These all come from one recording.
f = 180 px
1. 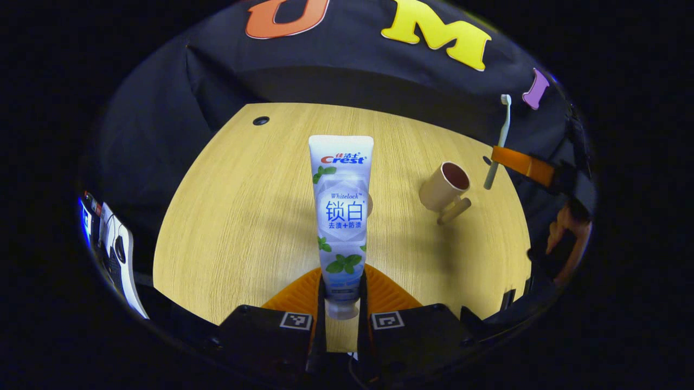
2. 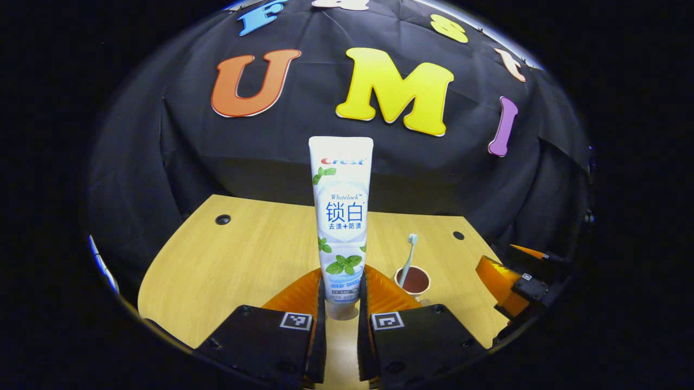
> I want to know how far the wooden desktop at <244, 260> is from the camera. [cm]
33.0 cm
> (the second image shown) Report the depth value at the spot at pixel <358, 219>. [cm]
10.0 cm
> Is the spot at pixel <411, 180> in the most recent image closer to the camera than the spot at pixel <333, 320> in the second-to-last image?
nope
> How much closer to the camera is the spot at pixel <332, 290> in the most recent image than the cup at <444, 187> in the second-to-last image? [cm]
17.1 cm
